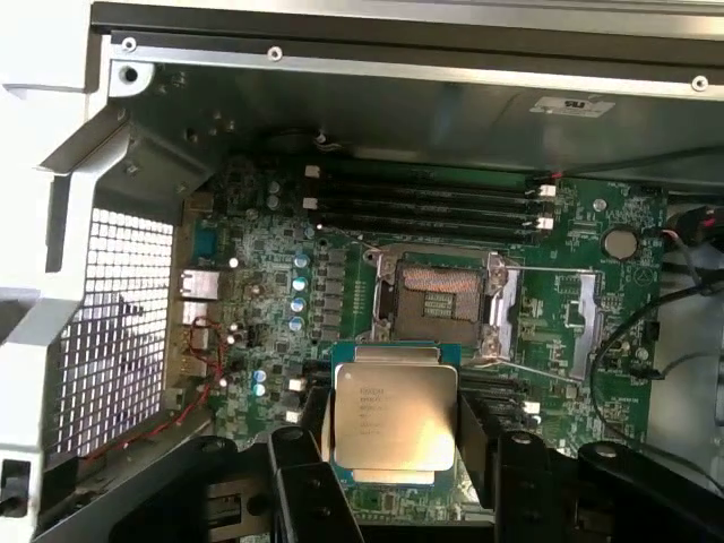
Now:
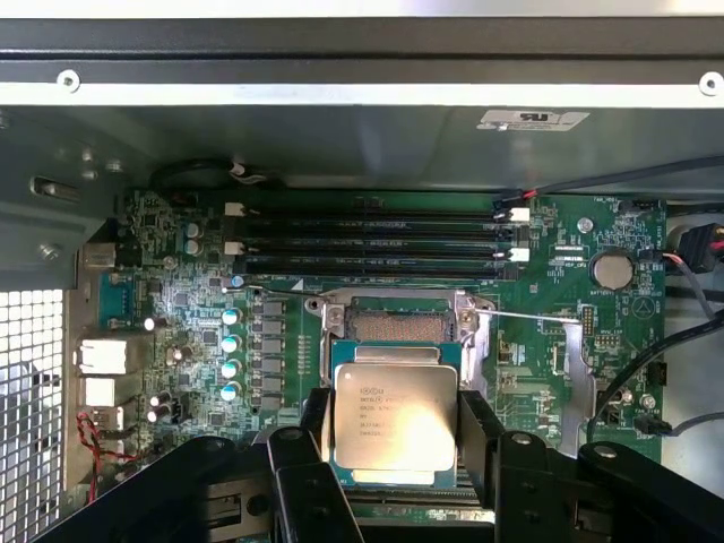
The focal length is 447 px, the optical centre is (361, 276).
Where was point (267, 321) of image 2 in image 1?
[331, 267]
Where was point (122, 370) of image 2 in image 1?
[215, 296]
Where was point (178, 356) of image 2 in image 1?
[256, 291]
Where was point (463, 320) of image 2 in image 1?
[494, 276]
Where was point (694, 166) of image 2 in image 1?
[690, 155]
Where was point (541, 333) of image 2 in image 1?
[557, 291]
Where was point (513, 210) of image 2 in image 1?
[542, 187]
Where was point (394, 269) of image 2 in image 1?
[439, 231]
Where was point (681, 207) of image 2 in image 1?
[680, 197]
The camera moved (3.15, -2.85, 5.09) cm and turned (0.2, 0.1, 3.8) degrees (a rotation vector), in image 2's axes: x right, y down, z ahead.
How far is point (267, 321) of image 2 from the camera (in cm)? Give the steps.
Match in image 1: (331, 267)
Lens distortion: small
Corrected for the turn = (331, 267) rotated by (-0.2, -0.1, -3.8) degrees = (330, 271)
Shift in x = 330 - 267 = 63 px
Pixels from centre = 330 - 361 = -31 px
Depth = (focal length * move right - pixels from centre * move ahead) / shift = (447 * 3.15 - (-31) * 5.09) / 63 = (1408.05 - (-157.79)) / 63 = 1565.84 / 63 = 24.9 cm
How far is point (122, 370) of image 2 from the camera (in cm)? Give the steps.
Match in image 1: (215, 296)
Lens distortion: small
Corrected for the turn = (215, 296) rotated by (-0.2, -0.1, -3.8) degrees = (216, 307)
Shift in x = 216 - 122 = 94 px
Pixels from centre = 216 - 361 = -145 px
Depth = (focal length * move right - pixels from centre * move ahead) / shift = (447 * 3.15 - (-145) * 5.09) / 94 = (1408.05 - (-738.05)) / 94 = 2146.1 / 94 = 22.8 cm
